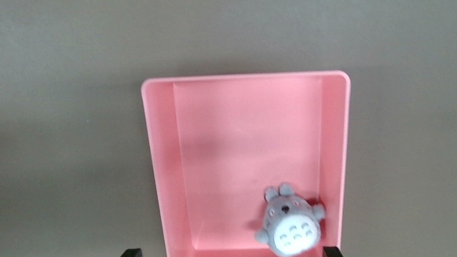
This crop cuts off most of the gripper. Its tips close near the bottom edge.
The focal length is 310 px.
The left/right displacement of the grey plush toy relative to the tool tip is 69 mm right.
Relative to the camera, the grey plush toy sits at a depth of 445 mm.
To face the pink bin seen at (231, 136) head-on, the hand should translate 20 mm left and 33 mm up.
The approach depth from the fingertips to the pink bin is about 311 mm.
